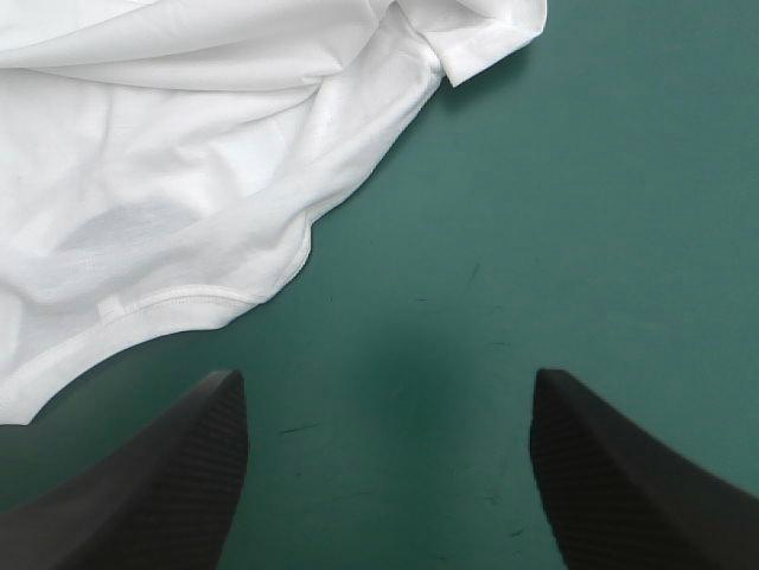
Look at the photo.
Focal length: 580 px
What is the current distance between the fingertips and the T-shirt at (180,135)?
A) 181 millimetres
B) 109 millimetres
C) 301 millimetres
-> C
